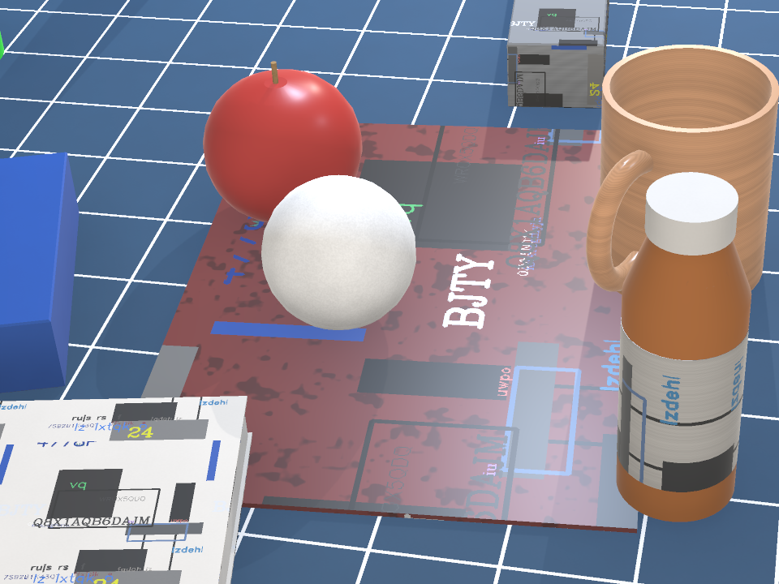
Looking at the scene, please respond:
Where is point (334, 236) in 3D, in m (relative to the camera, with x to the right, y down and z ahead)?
(-0.022, -0.022, 0.679)

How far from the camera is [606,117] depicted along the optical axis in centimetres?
69.3

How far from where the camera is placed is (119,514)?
610 millimetres

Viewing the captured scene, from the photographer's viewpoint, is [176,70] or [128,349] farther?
[176,70]

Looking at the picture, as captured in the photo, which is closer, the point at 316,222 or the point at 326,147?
the point at 316,222

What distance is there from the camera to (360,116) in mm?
866

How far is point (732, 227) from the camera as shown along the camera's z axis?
557 mm

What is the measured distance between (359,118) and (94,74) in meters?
0.16

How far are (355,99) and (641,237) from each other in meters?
0.23

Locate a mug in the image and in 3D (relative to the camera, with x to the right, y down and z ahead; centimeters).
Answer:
[662, 151], at (10.8, -5.6, 67.5)

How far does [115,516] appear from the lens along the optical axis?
610 millimetres

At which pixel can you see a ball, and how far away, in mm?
[338,252], 679 mm

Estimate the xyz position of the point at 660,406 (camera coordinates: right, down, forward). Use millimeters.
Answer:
(94, 40, 589)

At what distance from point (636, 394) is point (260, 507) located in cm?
15.0

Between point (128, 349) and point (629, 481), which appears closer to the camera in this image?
point (629, 481)

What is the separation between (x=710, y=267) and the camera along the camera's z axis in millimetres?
560

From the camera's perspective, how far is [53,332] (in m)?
0.69

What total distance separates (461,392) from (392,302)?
48 mm

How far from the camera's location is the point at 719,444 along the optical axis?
60.1 cm
